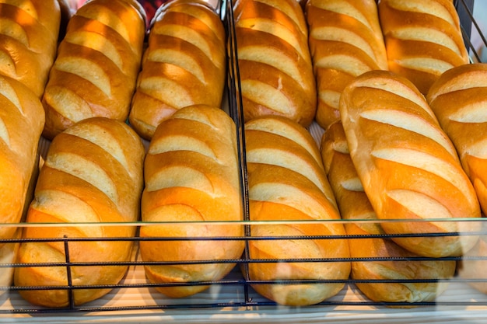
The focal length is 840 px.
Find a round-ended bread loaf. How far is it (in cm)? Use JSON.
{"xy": [289, 204], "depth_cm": 97.8}
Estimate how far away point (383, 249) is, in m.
0.945
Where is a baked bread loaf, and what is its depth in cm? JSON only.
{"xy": [191, 200], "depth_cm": 96.5}
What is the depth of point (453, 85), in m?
1.093
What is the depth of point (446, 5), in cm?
129.3
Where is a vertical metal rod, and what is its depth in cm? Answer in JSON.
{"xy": [68, 274], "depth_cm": 86.3}
